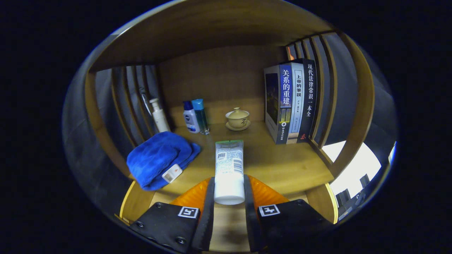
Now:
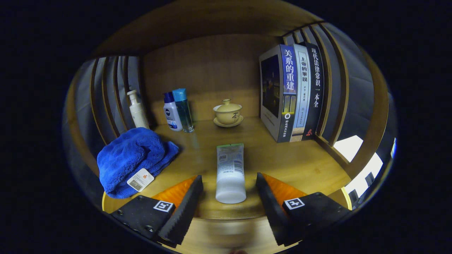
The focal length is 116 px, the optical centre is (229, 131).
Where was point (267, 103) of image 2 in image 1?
[269, 111]
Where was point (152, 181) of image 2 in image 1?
[181, 174]
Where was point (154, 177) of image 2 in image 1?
[182, 171]
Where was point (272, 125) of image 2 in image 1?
[273, 129]
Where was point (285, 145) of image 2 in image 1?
[282, 147]
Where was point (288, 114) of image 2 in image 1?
[284, 123]
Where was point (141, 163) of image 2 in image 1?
[174, 160]
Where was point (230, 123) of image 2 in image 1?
[240, 127]
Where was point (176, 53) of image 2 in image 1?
[189, 64]
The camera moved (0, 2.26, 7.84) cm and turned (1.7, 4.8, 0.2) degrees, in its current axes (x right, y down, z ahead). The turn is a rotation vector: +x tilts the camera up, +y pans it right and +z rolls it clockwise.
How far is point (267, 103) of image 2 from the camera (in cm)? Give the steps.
Same point in image 1: (269, 111)
Lens distortion: too large to triangulate
Depth by eye ≈ 29.8 cm
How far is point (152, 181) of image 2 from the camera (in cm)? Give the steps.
Same point in image 1: (181, 174)
Lens distortion: too large to triangulate
Depth by eye ≈ 15.9 cm
